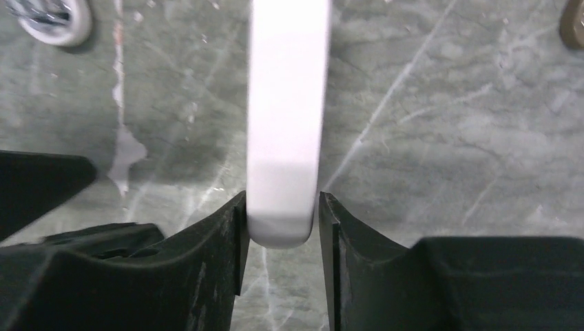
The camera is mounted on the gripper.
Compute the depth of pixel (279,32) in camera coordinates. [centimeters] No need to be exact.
10 centimeters

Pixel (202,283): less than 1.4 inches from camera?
Nope

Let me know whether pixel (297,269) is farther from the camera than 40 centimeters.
Nope

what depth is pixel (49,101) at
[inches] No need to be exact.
6 inches

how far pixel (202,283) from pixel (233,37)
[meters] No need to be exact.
0.11 meters

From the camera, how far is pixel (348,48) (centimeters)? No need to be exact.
14 centimeters

